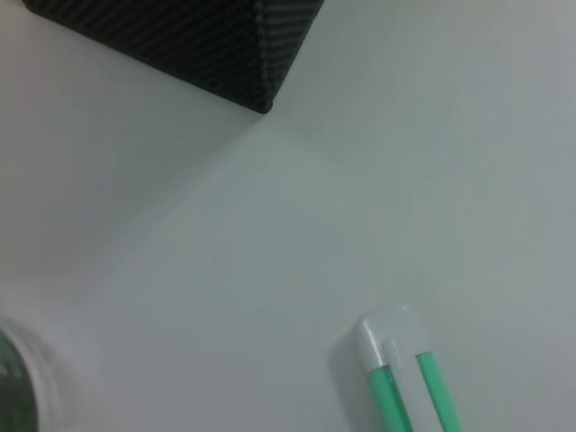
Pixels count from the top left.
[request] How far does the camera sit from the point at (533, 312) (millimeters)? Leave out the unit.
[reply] 204
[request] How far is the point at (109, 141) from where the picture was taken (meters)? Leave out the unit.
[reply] 0.218
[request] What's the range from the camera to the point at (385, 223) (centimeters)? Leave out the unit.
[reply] 21.0
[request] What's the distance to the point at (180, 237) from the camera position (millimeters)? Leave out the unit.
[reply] 211
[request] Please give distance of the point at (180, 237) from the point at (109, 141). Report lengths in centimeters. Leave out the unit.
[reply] 3.1
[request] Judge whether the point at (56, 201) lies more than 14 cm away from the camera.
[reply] yes
